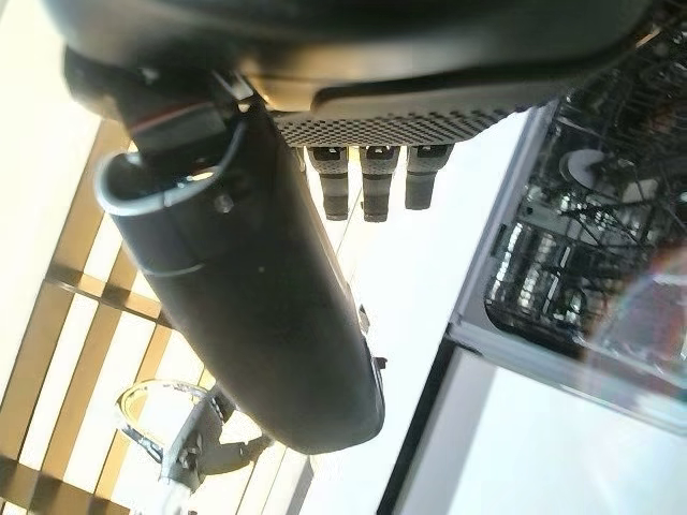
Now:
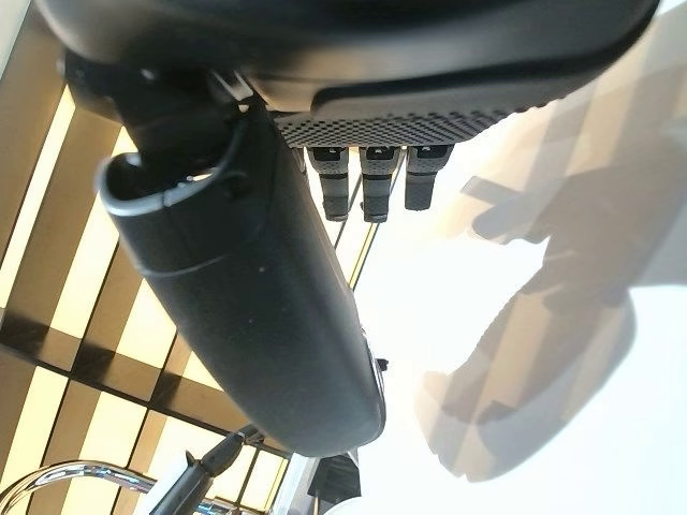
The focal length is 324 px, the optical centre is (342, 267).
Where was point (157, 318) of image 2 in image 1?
hidden
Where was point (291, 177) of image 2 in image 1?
on the gripper
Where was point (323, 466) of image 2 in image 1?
hidden
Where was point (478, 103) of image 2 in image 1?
on the gripper
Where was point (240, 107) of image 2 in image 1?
on the gripper
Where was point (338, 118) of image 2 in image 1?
on the gripper
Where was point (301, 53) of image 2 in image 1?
on the gripper
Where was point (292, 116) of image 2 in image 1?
on the gripper
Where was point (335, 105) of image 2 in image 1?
on the gripper
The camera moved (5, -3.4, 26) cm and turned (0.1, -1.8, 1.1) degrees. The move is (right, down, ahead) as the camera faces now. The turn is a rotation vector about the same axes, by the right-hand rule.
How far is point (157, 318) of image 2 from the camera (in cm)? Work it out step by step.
Same point in image 1: hidden, so can't triangulate
Estimated depth ≈ 89.2 cm
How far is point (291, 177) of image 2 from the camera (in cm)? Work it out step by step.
Same point in image 1: it moves with the camera, so can't triangulate
Estimated depth ≈ 5.8 cm
